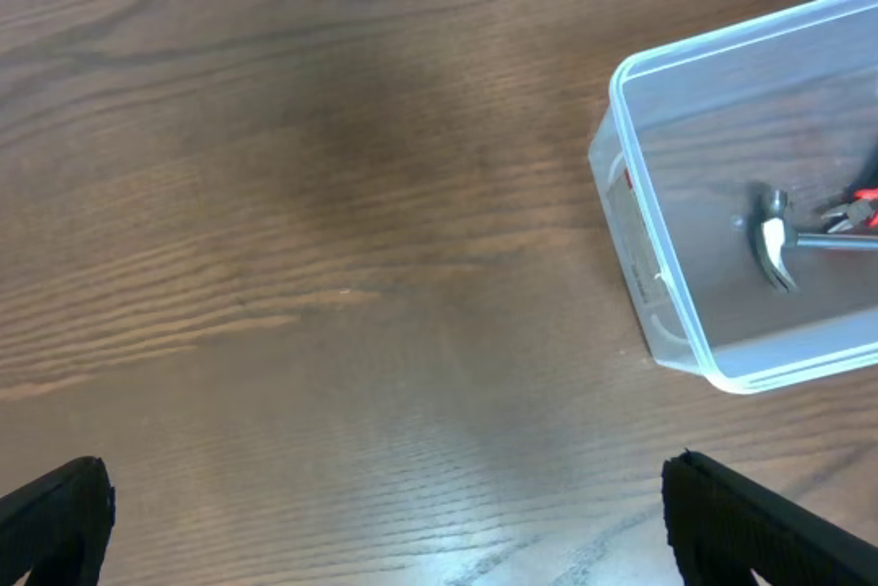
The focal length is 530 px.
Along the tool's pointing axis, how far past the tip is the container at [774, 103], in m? 0.324 metres
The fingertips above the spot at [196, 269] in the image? No
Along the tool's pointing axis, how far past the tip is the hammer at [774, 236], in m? 0.266 metres
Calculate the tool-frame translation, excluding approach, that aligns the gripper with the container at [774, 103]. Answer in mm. Right by 261 millimetres, up by 30 millimetres
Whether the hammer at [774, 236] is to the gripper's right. Yes
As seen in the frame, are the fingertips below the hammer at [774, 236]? Yes
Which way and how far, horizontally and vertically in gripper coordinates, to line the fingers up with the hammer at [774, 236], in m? Right by 0.249 metres, down by 0.049 metres
